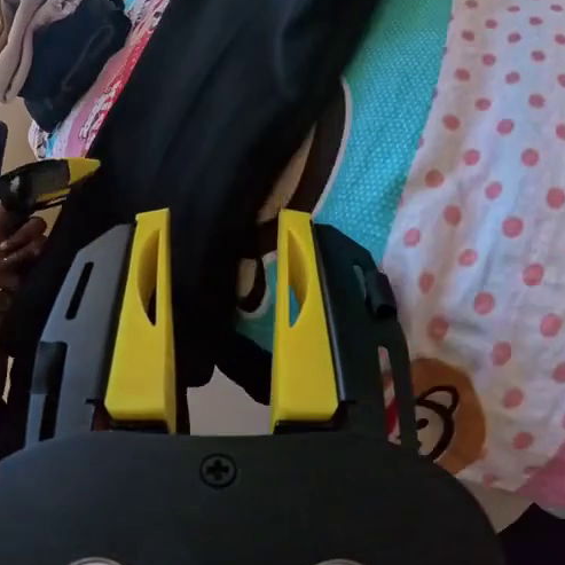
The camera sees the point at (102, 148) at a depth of 24.1 centimeters.
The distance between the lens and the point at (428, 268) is 11.3 centimeters.
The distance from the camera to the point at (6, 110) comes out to 75.3 centimeters.
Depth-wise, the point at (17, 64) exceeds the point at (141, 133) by 7.1 centimeters.
